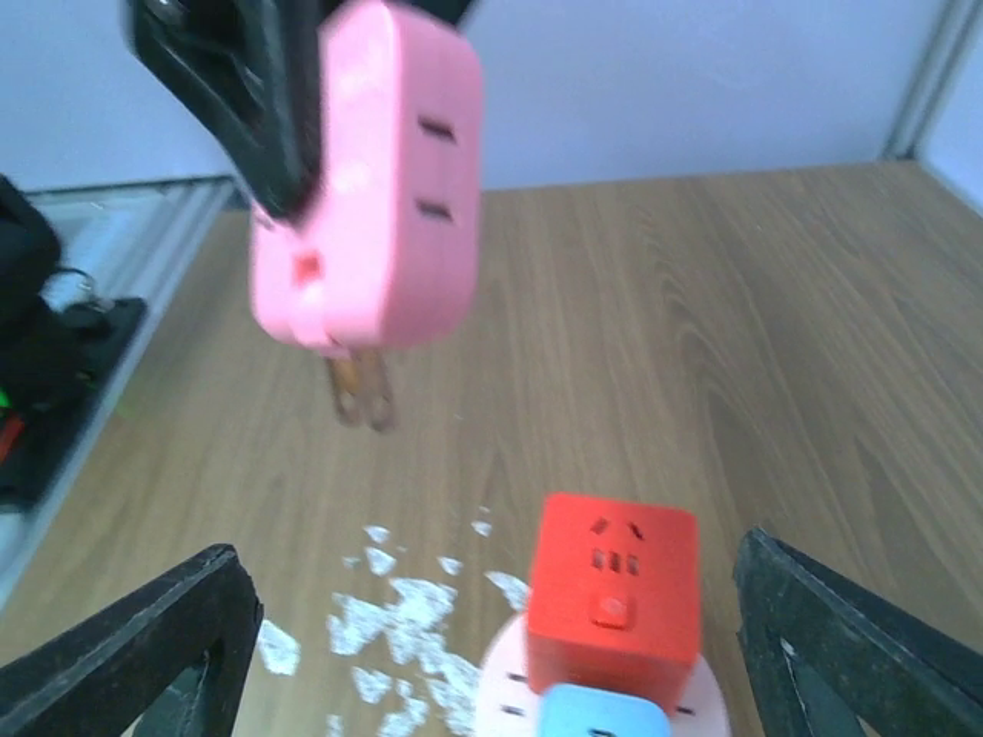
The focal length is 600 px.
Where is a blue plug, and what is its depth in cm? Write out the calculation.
Pixel: (572, 710)
Edges: (541, 710), (661, 710)
Size in pixels = 661 - 541 = 120 px
Physical size ≈ 4.0 cm
Distance = focal length · physical size / size in pixels = 600 · 4.0 / 120 = 20.0 cm
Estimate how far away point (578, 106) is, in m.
0.598
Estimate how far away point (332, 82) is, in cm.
10.4
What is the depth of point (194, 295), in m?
0.503
